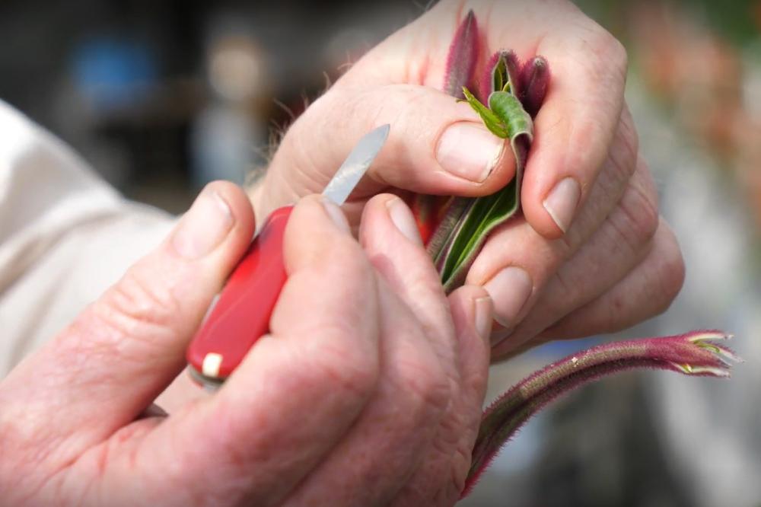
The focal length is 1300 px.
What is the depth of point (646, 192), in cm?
43.7
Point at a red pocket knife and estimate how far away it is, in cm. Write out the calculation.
Pixel: (264, 280)
Opposite edges: (193, 378), (385, 125)
Apparent span = √((385 - 193)² + (378 - 125)²) = 318 px
Real span ≈ 7.8 cm
Depth = focal length × real span / apparent span = 1300 × 7.8 / 318 = 31.9 cm
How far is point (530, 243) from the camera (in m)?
0.39
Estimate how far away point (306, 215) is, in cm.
32.5
